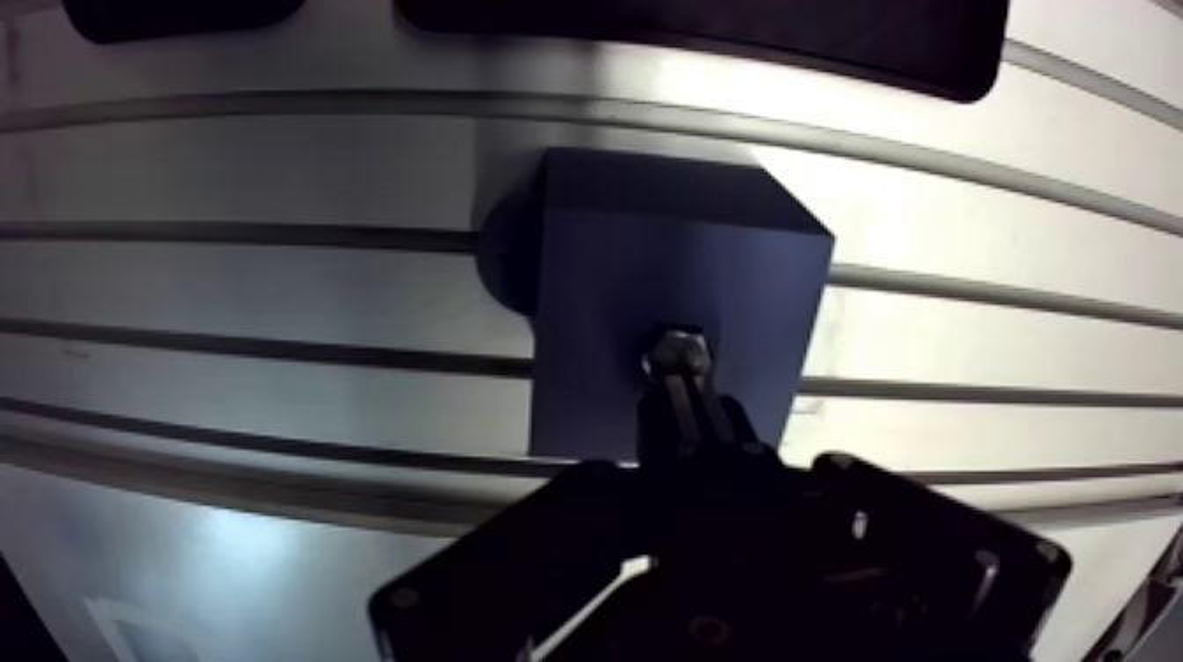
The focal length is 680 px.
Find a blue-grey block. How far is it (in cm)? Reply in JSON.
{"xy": [683, 245], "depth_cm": 16.1}
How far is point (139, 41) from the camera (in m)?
0.193
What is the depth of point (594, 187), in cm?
17.7
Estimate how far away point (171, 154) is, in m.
0.215
